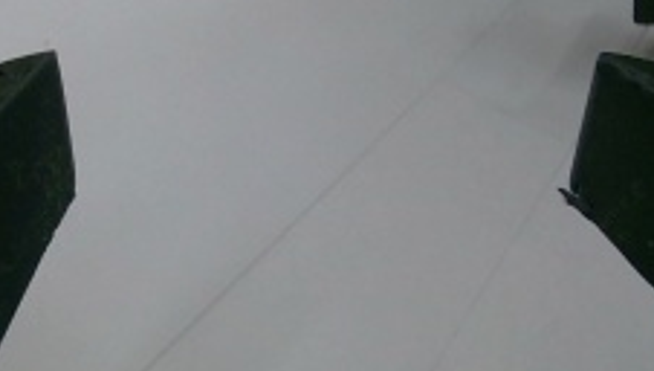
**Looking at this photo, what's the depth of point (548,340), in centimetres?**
About 29.2 centimetres from the camera.

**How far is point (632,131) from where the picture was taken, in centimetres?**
Somewhere near 9.0 centimetres.

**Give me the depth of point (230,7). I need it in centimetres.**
44.5 centimetres from the camera.

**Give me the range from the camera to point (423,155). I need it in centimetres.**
Approximately 36.6 centimetres.

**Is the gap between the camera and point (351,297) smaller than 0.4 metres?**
yes

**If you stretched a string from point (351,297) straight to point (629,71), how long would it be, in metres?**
Just about 0.213 metres.

